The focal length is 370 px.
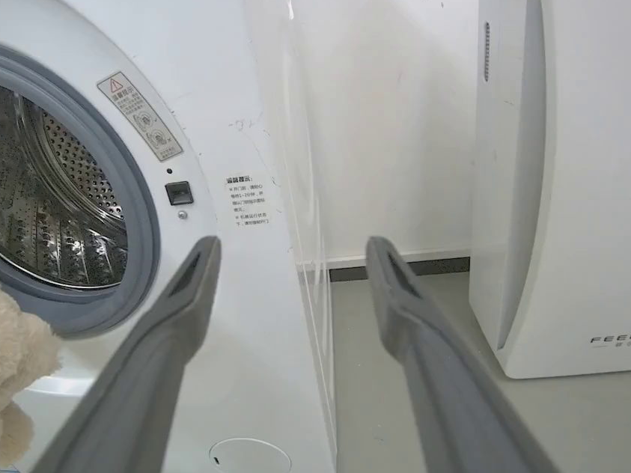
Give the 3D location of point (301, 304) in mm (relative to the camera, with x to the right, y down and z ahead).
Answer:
(-14, 68, 371)

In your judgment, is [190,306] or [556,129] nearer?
[190,306]

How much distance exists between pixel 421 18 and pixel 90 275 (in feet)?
2.418

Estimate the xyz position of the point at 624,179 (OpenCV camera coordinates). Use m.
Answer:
(0.375, -0.070, 0.462)

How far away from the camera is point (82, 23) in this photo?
26.4 centimetres

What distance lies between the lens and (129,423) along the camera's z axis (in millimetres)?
59

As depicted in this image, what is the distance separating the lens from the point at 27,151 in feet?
1.595

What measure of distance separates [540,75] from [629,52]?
3.33 inches

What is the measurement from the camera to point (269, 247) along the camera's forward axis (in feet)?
1.113

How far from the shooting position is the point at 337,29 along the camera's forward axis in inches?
27.87

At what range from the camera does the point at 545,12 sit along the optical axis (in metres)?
0.401

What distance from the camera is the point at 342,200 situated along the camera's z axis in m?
0.881

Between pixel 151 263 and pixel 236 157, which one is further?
pixel 151 263

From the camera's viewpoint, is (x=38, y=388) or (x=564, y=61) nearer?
(x=564, y=61)

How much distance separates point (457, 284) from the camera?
0.918 m

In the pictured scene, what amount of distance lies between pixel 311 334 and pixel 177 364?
0.335 meters

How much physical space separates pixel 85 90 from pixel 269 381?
0.350 m
